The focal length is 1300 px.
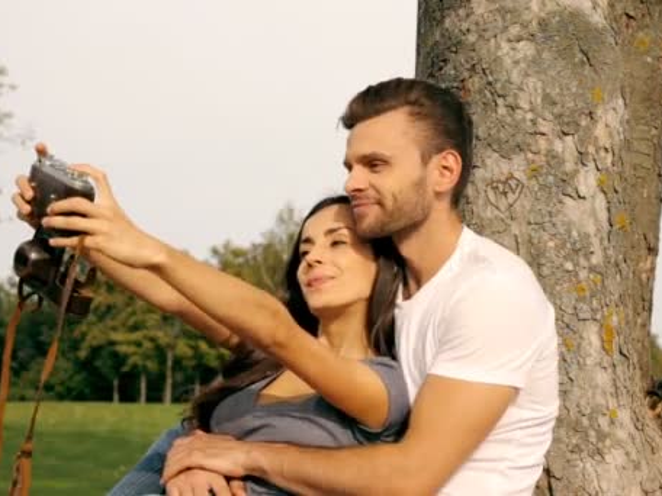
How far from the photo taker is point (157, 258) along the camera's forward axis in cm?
306

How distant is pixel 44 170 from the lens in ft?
10.8

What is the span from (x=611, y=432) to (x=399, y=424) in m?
1.28

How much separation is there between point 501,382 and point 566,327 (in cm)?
119

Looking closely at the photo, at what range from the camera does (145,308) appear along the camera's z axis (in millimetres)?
56692

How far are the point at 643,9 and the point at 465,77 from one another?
1.15 metres

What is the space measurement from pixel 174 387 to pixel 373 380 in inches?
2305

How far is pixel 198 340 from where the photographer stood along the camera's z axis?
186 ft

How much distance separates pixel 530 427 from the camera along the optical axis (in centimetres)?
380

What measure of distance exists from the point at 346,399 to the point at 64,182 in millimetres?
962

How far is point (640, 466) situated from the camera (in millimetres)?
4732

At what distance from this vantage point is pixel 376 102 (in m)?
3.87

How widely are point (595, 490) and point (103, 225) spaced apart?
2.33m

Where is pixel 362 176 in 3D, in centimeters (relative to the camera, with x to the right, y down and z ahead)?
(9, -21, 377)

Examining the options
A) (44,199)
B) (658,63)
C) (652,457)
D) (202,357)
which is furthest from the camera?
(202,357)

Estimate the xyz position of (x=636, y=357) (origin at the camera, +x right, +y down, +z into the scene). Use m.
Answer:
(1.17, 0.42, 5.01)

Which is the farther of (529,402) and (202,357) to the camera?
(202,357)

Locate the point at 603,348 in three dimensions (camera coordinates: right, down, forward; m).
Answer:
(0.98, 0.36, 4.69)

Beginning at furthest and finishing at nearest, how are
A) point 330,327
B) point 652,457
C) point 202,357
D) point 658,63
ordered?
1. point 202,357
2. point 658,63
3. point 652,457
4. point 330,327

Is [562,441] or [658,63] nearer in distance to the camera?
[562,441]

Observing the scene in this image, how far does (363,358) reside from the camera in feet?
12.6

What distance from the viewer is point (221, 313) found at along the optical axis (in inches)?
127

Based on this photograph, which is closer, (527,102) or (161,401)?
(527,102)
